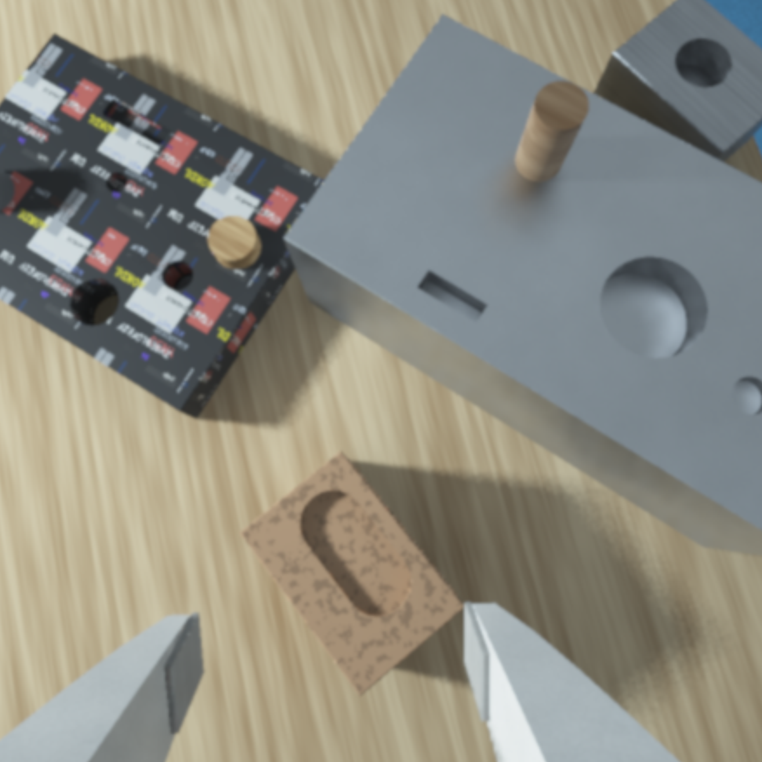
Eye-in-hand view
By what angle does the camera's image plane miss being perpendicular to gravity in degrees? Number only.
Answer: 12
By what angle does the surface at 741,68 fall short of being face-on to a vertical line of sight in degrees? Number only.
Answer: 0
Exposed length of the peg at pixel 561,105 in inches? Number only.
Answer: 1
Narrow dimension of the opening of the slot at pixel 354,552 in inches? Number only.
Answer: 1
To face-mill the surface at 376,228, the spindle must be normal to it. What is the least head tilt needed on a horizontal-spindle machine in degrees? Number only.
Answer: 90
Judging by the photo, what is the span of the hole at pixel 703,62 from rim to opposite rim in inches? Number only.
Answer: 1
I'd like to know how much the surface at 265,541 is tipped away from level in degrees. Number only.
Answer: 0
